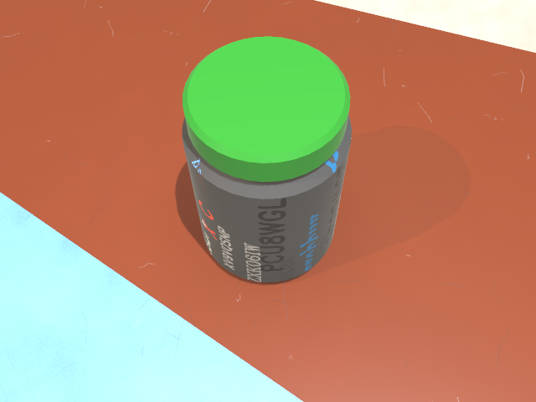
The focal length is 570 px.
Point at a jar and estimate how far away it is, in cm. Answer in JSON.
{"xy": [267, 154], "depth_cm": 18.5}
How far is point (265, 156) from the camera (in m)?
0.185
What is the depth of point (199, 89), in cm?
20.0
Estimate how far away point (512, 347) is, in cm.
24.9
